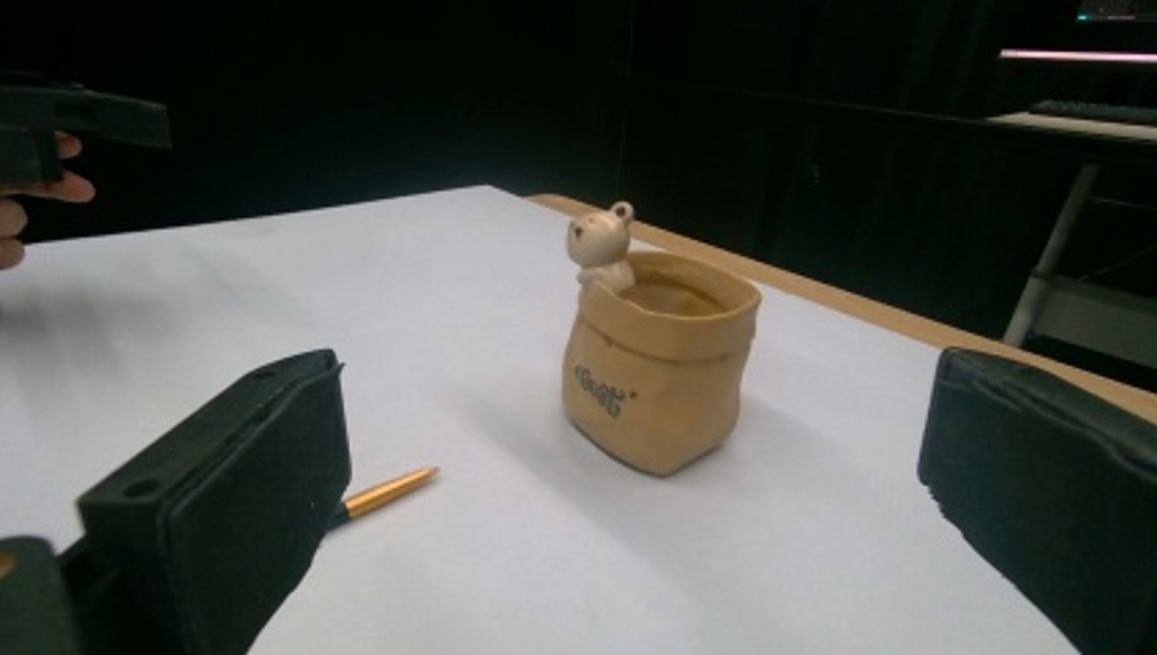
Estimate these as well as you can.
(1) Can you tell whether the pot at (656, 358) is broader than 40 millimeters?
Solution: Yes
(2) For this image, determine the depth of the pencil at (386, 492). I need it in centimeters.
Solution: Approximately 23.1 centimeters
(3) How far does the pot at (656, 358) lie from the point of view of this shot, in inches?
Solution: Approximately 9.2 inches
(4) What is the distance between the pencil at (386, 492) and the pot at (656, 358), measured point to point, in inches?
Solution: Approximately 4.6 inches
